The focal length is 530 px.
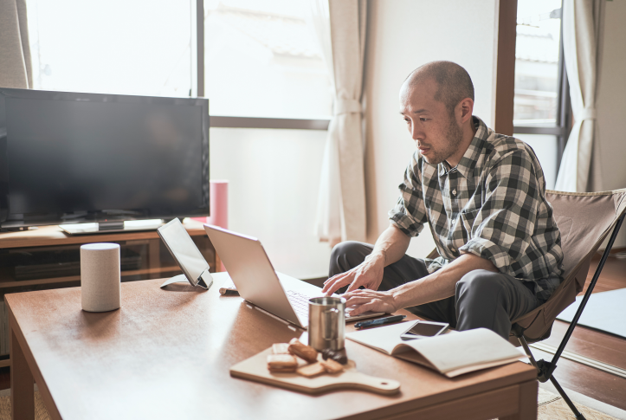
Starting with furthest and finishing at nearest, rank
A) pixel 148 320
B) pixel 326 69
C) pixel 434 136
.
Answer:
1. pixel 326 69
2. pixel 434 136
3. pixel 148 320

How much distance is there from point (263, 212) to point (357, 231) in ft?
1.92

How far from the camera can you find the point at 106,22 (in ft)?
8.96

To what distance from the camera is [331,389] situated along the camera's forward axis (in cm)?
78

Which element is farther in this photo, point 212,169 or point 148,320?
point 212,169

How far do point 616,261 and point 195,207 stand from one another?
3.40m

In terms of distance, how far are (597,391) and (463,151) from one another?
1.02 meters

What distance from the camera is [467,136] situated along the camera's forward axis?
1.59m

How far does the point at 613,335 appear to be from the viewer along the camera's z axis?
7.95 ft

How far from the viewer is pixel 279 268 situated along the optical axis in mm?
3301

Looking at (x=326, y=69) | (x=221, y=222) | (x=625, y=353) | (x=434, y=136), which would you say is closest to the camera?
(x=434, y=136)

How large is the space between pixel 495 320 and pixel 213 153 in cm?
215

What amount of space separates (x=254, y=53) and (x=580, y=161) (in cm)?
266

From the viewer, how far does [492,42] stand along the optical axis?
8.16ft

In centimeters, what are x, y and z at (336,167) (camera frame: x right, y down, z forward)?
(14, -26, 319)

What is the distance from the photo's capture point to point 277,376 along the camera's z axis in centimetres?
81

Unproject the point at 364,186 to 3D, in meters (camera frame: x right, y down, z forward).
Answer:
(0.33, -0.15, 3.37)

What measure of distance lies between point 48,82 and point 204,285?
173 cm

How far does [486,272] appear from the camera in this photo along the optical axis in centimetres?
127

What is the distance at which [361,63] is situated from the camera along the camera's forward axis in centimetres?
328

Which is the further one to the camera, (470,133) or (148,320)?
(470,133)

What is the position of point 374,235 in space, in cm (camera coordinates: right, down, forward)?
(39, 16, 336)

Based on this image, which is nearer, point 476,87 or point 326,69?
point 476,87
